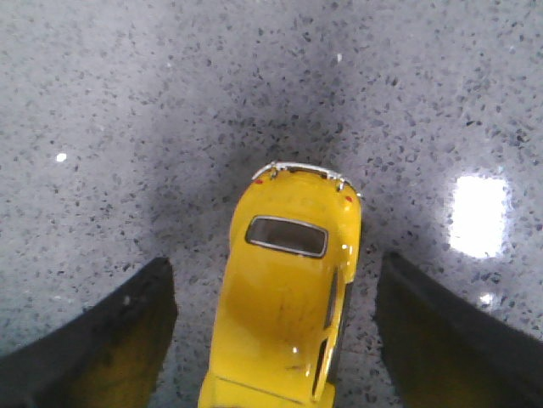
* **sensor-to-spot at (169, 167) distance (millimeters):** 173
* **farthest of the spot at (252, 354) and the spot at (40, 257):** spot at (40, 257)
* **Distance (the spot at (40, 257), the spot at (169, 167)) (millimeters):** 75
